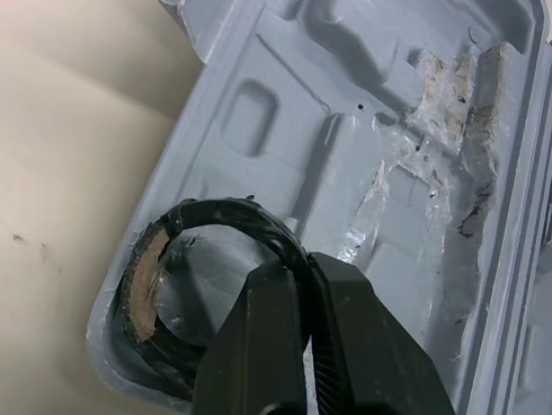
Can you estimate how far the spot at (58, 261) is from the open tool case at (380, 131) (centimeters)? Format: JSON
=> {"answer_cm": 11.3}
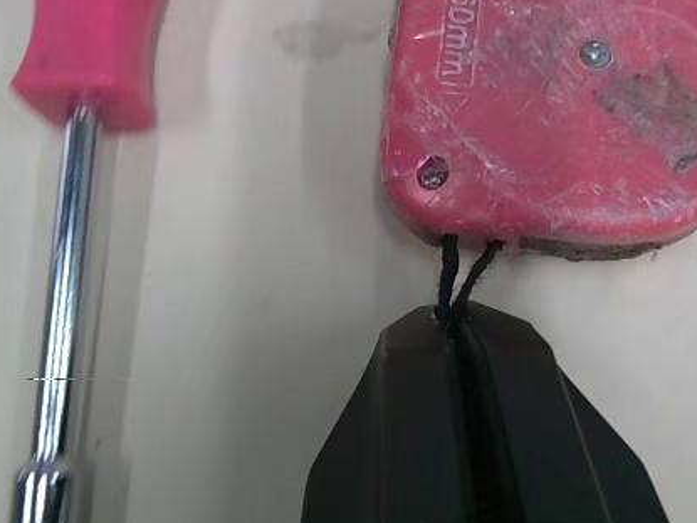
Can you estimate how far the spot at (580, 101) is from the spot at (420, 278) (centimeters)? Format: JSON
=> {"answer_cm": 3.6}
